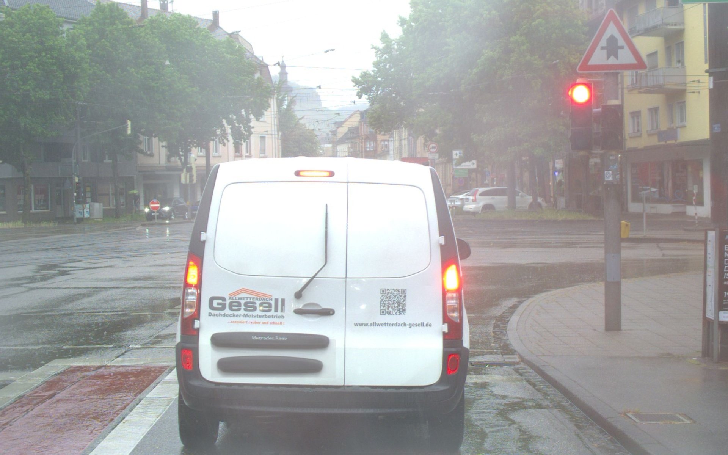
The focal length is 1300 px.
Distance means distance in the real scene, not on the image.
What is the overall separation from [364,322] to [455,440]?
0.87 m

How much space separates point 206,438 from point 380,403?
1016 mm

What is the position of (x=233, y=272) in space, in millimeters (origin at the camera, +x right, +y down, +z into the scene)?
(-737, 283, 7486)

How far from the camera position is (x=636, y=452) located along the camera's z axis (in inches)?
315

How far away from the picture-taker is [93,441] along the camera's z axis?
8.31m

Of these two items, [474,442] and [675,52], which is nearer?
[474,442]

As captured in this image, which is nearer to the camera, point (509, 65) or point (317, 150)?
point (317, 150)

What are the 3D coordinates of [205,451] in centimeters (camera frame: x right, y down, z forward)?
(-89, 129, 739)

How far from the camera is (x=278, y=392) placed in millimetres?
7428

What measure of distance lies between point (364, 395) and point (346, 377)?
0.15 metres

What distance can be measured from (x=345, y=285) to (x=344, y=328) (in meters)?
0.25

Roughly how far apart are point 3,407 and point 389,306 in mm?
3826

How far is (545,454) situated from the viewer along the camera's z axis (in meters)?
7.59

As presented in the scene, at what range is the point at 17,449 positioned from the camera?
8.07m

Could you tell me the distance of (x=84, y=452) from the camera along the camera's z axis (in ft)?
25.7

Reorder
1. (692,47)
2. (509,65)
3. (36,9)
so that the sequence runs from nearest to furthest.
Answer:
(692,47)
(509,65)
(36,9)

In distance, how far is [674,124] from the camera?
12.3 meters

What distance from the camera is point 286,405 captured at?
24.1ft

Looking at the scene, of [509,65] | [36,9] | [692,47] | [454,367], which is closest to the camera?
[454,367]

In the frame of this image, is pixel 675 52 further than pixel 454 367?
Yes

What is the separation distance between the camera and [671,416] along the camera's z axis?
9087 mm

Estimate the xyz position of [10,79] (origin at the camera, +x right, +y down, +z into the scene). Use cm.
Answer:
(-2083, -846, 7698)

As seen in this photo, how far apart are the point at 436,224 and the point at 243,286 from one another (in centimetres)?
116
